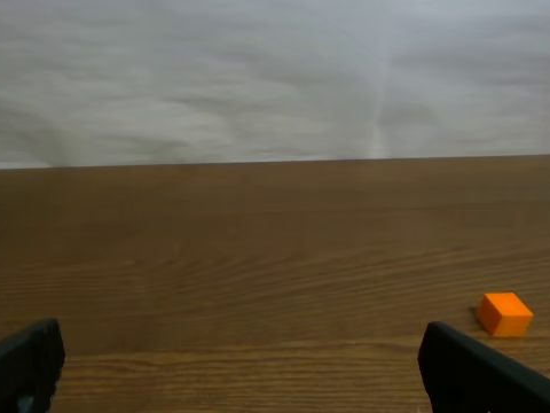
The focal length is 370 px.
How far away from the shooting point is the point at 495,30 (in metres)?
0.600

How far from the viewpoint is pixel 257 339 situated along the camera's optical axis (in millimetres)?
315

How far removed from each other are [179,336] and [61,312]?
0.383 feet

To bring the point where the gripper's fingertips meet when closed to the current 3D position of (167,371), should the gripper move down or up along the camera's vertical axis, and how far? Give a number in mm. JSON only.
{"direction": "down", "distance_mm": 92}

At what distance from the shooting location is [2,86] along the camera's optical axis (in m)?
0.525

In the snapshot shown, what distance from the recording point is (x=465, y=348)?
3.20 inches

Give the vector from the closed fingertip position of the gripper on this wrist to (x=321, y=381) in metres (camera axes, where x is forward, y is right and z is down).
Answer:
(0.188, 0.044, 0.096)

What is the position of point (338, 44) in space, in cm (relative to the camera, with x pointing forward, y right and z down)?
(57.4, 9.5, -24.6)

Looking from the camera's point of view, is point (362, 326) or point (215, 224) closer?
point (362, 326)

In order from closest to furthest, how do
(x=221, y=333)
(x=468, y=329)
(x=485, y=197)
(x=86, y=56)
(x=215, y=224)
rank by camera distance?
(x=221, y=333)
(x=468, y=329)
(x=215, y=224)
(x=86, y=56)
(x=485, y=197)

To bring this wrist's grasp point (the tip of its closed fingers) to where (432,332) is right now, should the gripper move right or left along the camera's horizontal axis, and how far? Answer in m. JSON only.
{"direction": "right", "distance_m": 0.047}

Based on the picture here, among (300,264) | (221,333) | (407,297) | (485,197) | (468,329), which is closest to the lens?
(221,333)

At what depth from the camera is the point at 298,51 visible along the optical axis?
0.570 metres

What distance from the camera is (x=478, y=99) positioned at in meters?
0.651

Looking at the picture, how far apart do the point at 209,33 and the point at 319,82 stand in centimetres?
18.5

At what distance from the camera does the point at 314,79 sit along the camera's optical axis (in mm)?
596

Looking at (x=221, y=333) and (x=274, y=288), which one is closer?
(x=221, y=333)

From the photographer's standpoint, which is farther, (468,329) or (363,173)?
(363,173)

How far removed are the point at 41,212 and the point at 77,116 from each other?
179mm

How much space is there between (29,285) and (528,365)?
1.474 ft

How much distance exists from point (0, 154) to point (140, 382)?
518 millimetres

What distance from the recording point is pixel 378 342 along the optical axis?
1.051 feet

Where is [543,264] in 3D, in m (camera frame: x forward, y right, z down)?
(0.430, 0.288, 0.063)

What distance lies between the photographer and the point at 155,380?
0.896ft

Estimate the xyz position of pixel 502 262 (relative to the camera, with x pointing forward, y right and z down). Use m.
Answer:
(0.430, 0.247, 0.061)

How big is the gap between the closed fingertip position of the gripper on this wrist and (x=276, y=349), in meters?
0.226

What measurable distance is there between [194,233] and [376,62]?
1.285 ft
